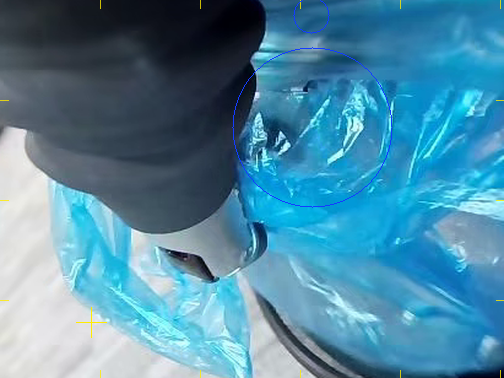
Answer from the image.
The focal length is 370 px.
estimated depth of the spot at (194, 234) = 104 millimeters.
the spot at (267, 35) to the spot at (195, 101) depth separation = 63 millimeters.
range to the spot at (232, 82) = 74 millimeters.
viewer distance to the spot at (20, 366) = 1018 millimeters.
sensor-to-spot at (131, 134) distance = 68 millimeters.
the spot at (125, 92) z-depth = 62 millimeters.
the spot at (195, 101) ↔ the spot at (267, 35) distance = 76 millimeters.
